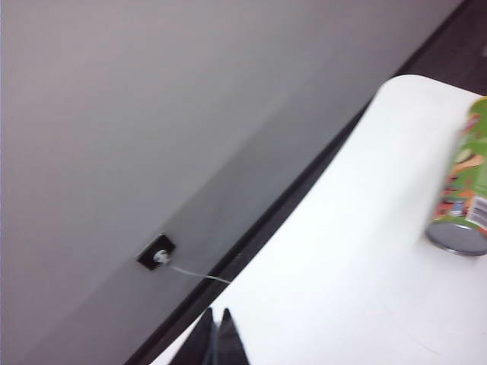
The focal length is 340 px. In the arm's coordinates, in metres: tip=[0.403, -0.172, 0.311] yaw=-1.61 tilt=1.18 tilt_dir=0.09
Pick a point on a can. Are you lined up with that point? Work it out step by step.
Can: at (457, 228)
Where the gripper would land if lowered straight down: below the picture
Gap right in the picture ≈ 0.157 m
Gap up in the picture ≈ 0.168 m
Picture right, in the arm's axes = (cos(yaw), sin(yaw)) = (cos(-1.61), sin(-1.61)) = (-0.039, -0.999)
Picture up, in the arm's axes = (-sin(yaw), cos(yaw)) = (0.999, -0.039)
Move = gap right × picture right + gap up × picture up = 0.157 × (-0.039, -0.999) + 0.168 × (0.999, -0.039) = (0.162, -0.163) m
Goal = tip + move = (0.403, -0.172) + (0.162, -0.163) = (0.565, -0.335) m
Distance to move = √(0.162² + (-0.163)²) = 0.230 m
Lined up (within 0.02 m)? 0.230 ≥ 0.02, so no
